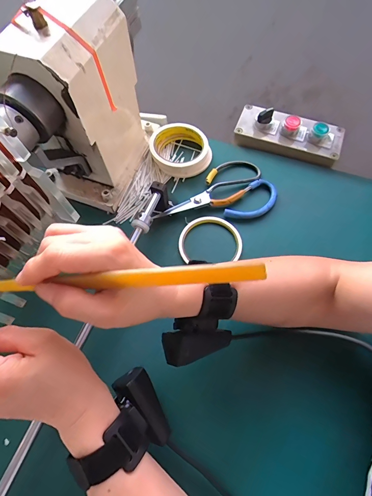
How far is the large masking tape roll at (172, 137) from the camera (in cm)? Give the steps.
Edge pixels: (149, 150), (211, 150)
Physical span ≈ 10.0 cm
Span in pixels = 211 - 149 = 62 px
Focal length ≈ 290 px
Distance from the camera = focal length * physical span / span in pixels = 290 * 10.0 / 62 = 46.8 cm
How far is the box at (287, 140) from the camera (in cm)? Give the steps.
Edge pixels: (237, 121), (341, 147)
Physical span ≈ 18.1 cm
Span in pixels = sqrt((341 - 237)^2 + (147 - 121)^2) = 107 px
Distance from the camera = focal length * physical span / span in pixels = 290 * 18.1 / 107 = 49.1 cm
